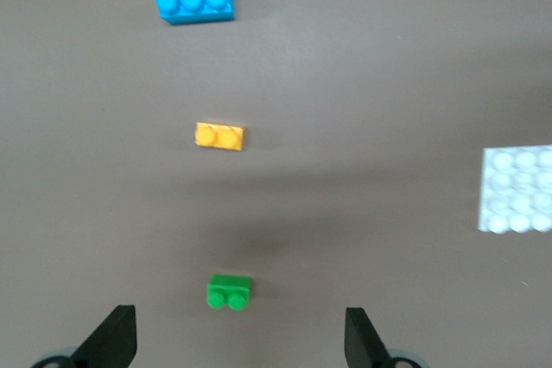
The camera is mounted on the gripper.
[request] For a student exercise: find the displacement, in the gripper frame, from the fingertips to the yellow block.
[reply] left 6.6 cm, up 9.5 cm, forward 33.6 cm
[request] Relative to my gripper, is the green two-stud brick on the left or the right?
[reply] left
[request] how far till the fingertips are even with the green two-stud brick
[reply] 36.2 cm
